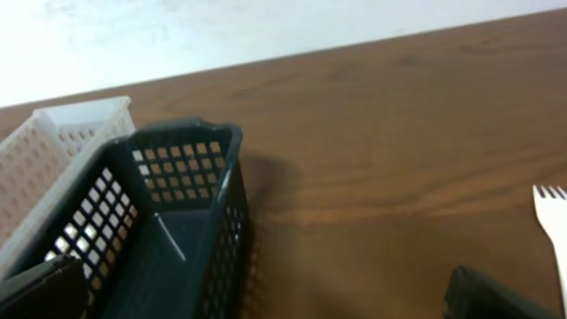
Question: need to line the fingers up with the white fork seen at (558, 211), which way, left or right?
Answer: Right

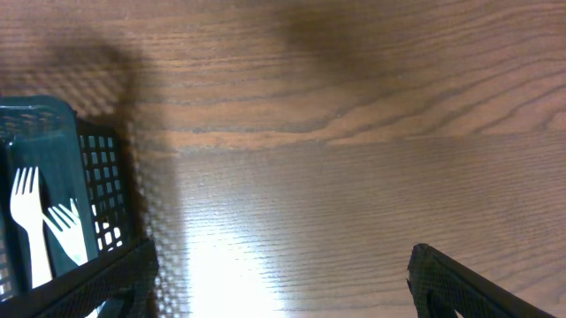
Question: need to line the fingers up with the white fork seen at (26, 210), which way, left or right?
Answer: Left

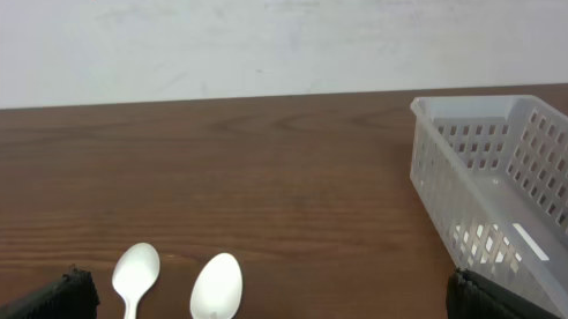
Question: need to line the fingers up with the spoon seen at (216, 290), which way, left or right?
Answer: Left

